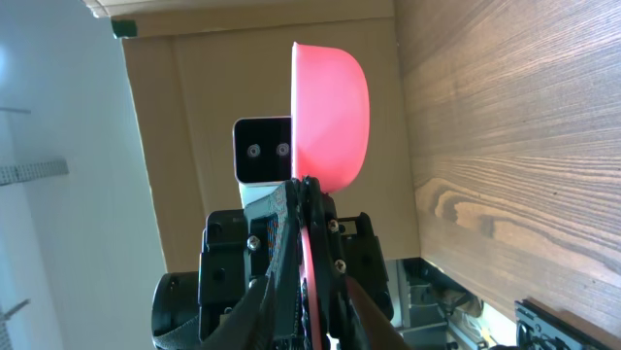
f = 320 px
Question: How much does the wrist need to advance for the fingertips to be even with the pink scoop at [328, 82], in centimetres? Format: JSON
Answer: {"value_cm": 6.1}

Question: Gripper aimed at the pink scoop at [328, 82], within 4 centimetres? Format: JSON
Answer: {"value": false}

